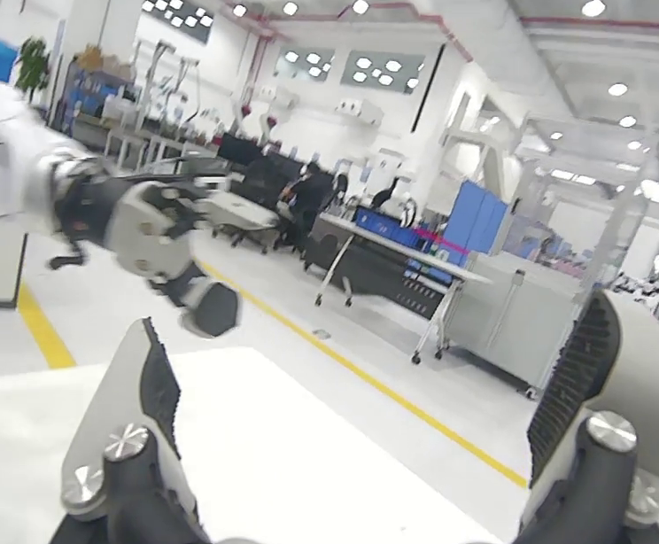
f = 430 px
### Please tell me whether the point at (377, 407) or the point at (171, 206) is farther from the camera.
point at (377, 407)

### Can you tell how far the point at (469, 363) is from the camera, in metres? Just the number.
2.97

### Distance of the point at (103, 61) from the lens, in metres? Just the number.
4.34

### What's the range from the camera to the point at (259, 36), in metres? Just the number.
6.13

### Determine the distance from the point at (171, 206) to the point at (259, 36). Answer in metres. Just the number.
6.71

### Give an estimate of the distance between the point at (103, 61) and the point at (200, 458). Answer in metres. Just the number.
5.01

### Estimate depth: the point at (200, 458). Answer in metres. Just the number.
0.45

